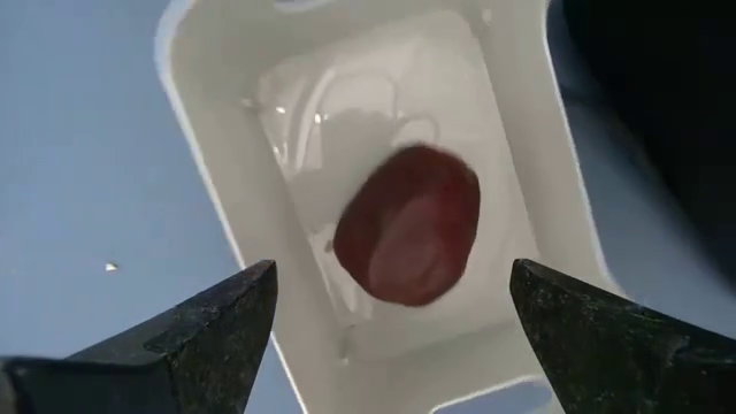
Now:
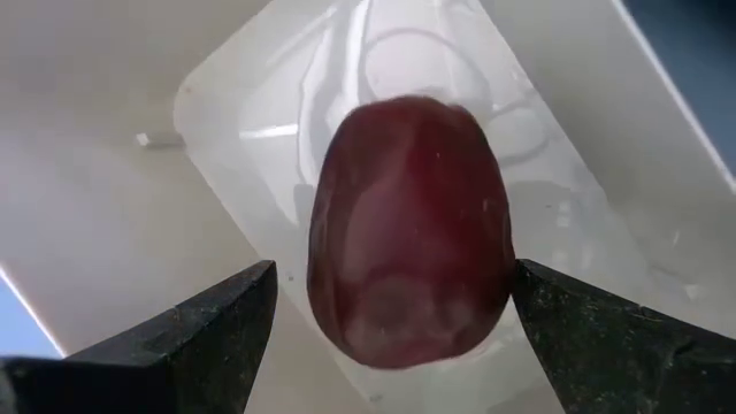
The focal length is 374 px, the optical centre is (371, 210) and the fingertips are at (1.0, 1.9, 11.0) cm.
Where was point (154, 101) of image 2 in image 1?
[250, 78]
